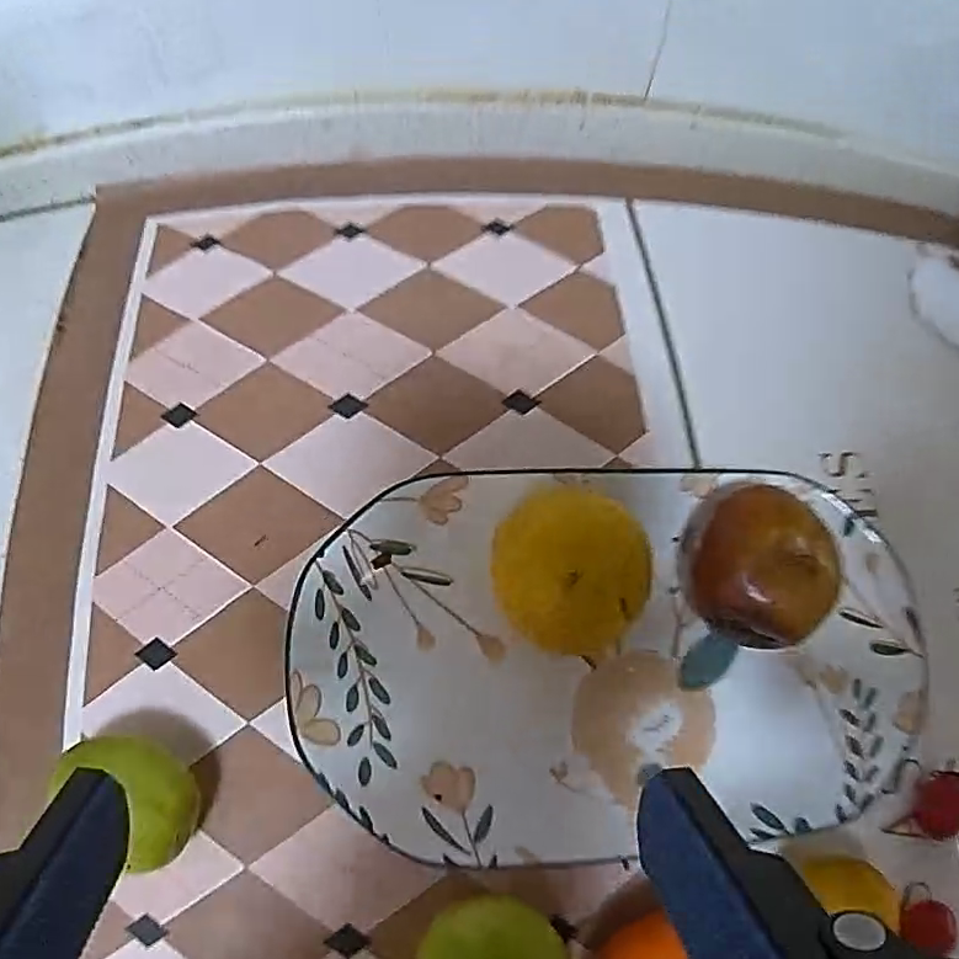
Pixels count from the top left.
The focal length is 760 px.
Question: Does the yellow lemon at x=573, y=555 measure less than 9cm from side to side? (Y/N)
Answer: Y

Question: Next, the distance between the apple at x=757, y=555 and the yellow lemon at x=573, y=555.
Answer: roughly 7.3cm

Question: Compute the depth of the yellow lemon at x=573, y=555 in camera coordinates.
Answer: roughly 25.9cm

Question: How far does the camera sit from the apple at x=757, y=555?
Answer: roughly 25.6cm

